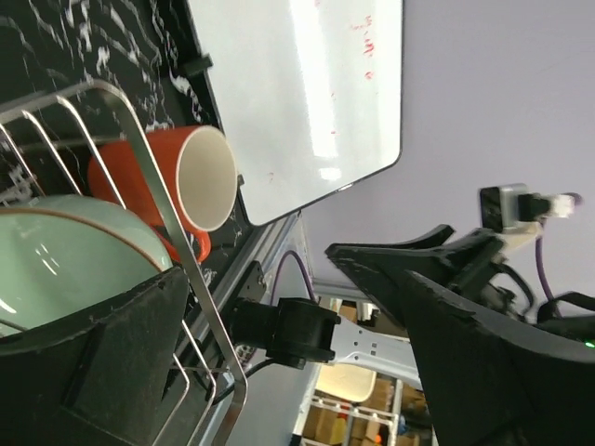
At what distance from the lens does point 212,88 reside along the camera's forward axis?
0.411 metres

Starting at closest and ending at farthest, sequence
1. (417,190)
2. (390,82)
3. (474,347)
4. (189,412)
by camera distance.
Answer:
(474,347) → (189,412) → (390,82) → (417,190)

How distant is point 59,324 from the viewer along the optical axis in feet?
0.273

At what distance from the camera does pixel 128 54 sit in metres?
0.328

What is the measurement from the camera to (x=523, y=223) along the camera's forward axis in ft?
0.964

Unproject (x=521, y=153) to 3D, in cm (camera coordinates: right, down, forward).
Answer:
(34.6, -11.3, 55.9)

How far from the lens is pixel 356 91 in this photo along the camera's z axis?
20.23 inches

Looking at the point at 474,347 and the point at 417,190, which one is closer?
the point at 474,347

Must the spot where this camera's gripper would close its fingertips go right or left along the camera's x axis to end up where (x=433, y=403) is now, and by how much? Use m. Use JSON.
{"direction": "right", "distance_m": 0.044}

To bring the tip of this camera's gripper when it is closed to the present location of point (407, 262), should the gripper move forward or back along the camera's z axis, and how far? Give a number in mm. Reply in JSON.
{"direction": "forward", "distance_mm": 128}

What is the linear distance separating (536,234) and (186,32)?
1.286 ft

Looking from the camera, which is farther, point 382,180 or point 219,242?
point 382,180

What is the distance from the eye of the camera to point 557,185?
0.566 meters

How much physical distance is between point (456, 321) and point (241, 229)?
47.1cm

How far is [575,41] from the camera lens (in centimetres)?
46.0

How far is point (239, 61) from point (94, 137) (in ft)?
0.619

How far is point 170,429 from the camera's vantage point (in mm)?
421

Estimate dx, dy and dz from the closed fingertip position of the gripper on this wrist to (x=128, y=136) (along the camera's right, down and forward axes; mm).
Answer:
(-96, -71, 58)

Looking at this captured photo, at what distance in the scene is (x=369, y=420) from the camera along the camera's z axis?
2.979 m

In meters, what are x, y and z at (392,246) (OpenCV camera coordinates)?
(0.086, 0.018, 0.331)

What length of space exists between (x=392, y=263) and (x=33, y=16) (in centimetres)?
31.3

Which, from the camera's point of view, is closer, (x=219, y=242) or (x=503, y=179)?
(x=219, y=242)

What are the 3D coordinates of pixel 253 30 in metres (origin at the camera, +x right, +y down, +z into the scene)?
(-0.051, -0.220, 0.404)

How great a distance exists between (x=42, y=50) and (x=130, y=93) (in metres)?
0.081

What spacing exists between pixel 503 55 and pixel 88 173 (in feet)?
1.749

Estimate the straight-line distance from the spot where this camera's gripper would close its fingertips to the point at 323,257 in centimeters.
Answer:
69.9

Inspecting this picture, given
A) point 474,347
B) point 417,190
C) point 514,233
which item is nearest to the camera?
point 474,347
